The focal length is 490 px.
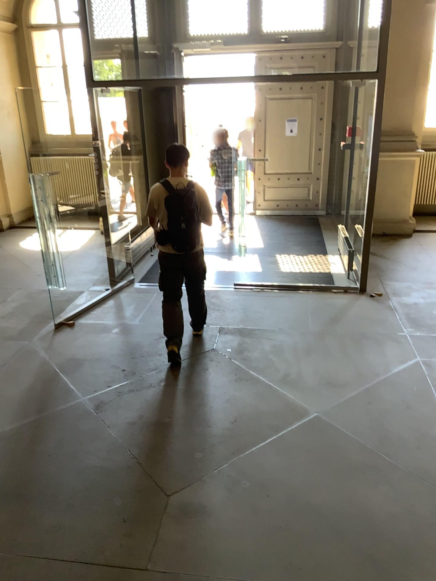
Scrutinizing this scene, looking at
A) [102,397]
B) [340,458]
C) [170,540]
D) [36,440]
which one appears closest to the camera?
[170,540]

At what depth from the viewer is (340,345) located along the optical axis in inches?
172

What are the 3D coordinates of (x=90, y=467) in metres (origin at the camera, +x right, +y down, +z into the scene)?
(-0.78, 1.13, 2.99)

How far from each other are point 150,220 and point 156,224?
0.25ft

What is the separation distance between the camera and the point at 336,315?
4.95 m

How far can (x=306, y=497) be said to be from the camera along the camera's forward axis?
274 centimetres

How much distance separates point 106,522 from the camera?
2.61 metres

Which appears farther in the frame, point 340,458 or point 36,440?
point 36,440

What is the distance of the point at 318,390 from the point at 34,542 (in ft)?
7.13

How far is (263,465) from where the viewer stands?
298 cm

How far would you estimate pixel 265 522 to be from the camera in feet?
8.49

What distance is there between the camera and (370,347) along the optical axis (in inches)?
170

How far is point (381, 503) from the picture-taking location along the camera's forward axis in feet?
8.80

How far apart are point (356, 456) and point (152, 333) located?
2.31 meters

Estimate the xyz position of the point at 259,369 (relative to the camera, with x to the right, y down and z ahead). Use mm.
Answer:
(347, 713, 4031)

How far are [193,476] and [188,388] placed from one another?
3.20ft

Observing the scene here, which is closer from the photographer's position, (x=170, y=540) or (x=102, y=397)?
(x=170, y=540)

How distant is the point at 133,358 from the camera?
4.24m

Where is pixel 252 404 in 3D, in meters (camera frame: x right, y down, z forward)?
(0.26, 0.89, 3.59)

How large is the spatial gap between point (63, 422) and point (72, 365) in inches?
30.9

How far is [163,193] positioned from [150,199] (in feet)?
0.62

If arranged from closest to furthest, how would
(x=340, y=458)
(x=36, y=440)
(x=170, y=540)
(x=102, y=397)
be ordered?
1. (x=170, y=540)
2. (x=340, y=458)
3. (x=36, y=440)
4. (x=102, y=397)
